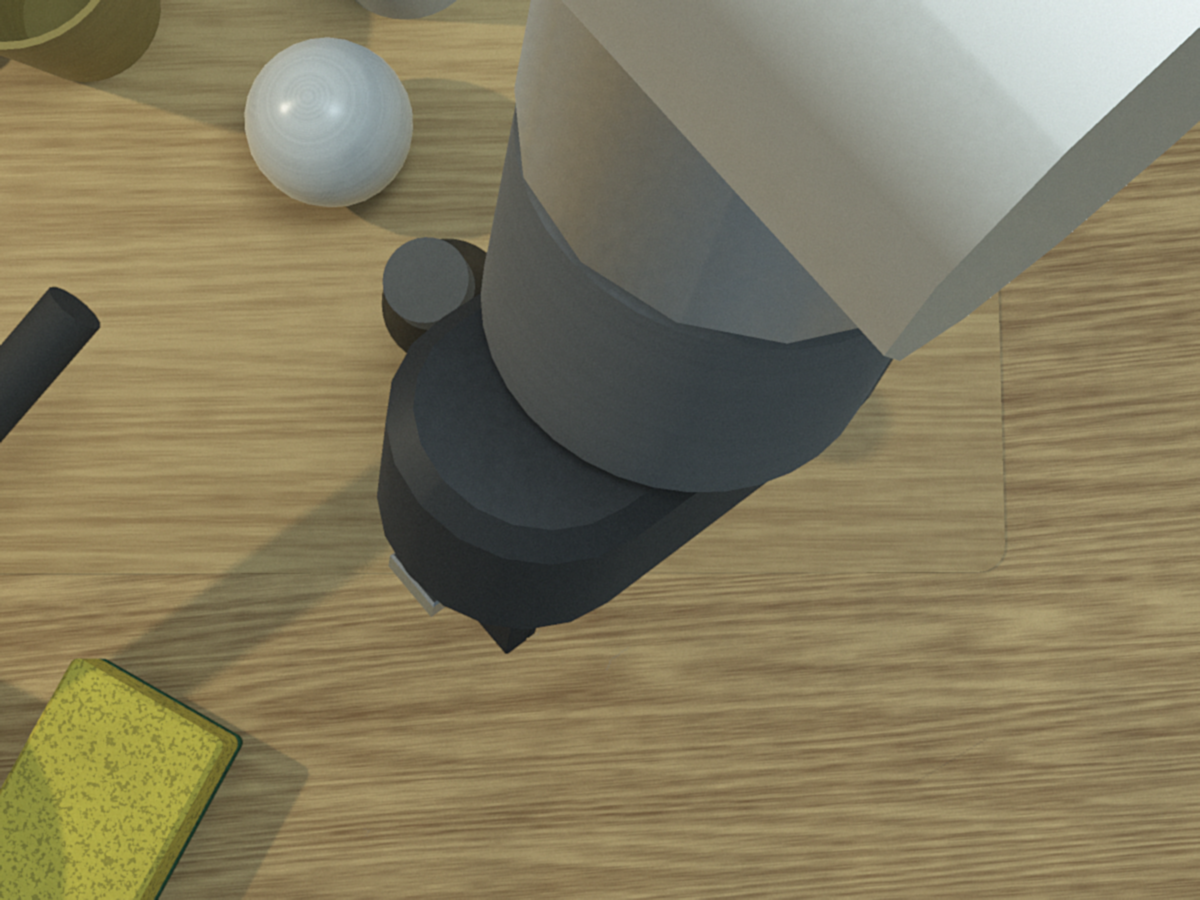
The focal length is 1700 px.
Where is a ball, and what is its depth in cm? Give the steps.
Position in the image: (328, 122)
Edges: (269, 62), (389, 182)
Span in the image = √((389 − 269)² + (182 − 62)²) = 170 px
Real span ≈ 6.5 cm
Depth = focal length × real span / span in the image = 1700 × 6.5 / 170 = 65.0 cm
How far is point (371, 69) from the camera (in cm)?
66.3
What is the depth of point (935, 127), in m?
0.160
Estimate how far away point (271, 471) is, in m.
0.703
